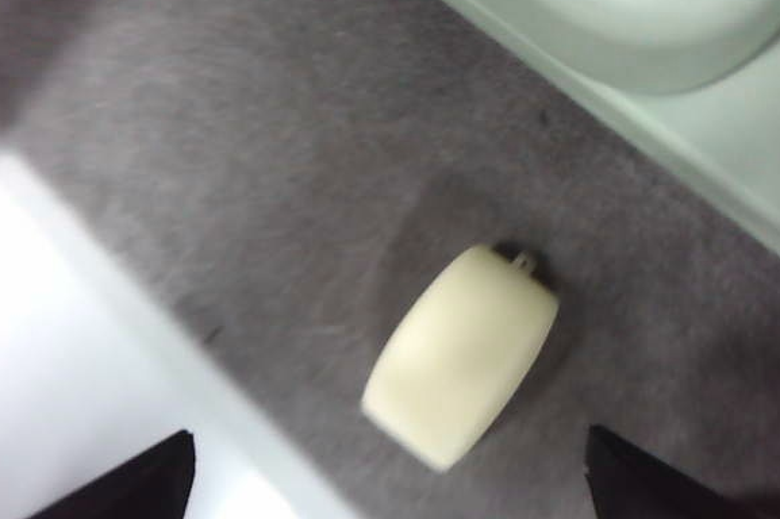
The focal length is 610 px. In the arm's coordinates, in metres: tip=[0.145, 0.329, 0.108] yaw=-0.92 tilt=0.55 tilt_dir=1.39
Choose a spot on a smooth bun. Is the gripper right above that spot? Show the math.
Smooth bun: at (458, 354)
Where the gripper would land: (450, 419)
Error right in the image: about 0.002 m
Error up in the image: about 0.017 m
Image right, in the arm's axes = (cos(yaw), sin(yaw)) = (cos(-0.92), sin(-0.92)) = (0.606, -0.796)
Image up, in the arm's axes = (-sin(yaw), cos(yaw)) = (0.796, 0.606)
Move = error right * image right + error up * image up = 0.002 * (0.606, -0.796) + 0.017 * (0.796, 0.606) = (0.015, 0.009) m
New position = tip + move = (0.145, 0.329) + (0.015, 0.009) = (0.160, 0.338) m
Length of the move = sqrt(0.015^2 + 0.009^2) = 0.017 m
Lined up (within 0.02 m)? 0.017 < 0.02, so yes
